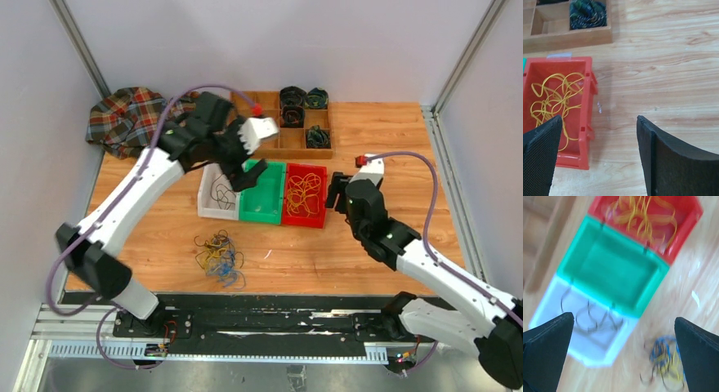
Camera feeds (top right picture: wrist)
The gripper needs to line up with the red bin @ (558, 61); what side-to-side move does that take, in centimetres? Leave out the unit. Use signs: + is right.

-8

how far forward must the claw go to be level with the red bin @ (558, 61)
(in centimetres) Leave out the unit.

16

